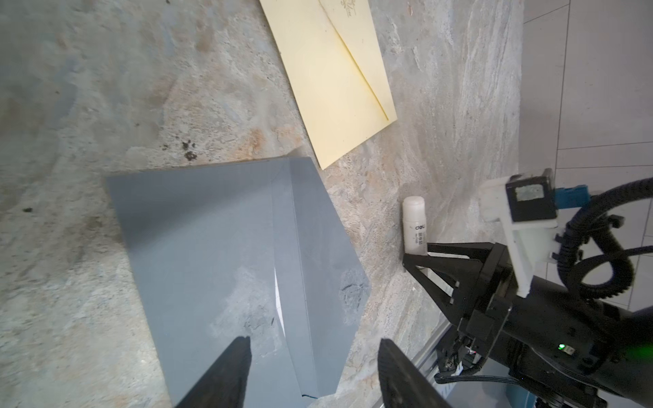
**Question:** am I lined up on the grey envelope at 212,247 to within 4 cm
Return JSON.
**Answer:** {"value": false}

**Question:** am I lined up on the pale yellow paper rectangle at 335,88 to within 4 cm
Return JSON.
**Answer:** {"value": false}

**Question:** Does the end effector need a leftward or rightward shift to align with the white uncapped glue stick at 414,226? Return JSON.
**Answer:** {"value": "right"}

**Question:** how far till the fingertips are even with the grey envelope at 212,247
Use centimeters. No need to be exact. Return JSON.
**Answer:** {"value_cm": 7}

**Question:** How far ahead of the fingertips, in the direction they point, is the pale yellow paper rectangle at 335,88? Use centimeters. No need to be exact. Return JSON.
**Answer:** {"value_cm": 16}

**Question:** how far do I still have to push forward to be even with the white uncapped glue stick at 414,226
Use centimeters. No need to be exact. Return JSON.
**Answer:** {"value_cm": 17}

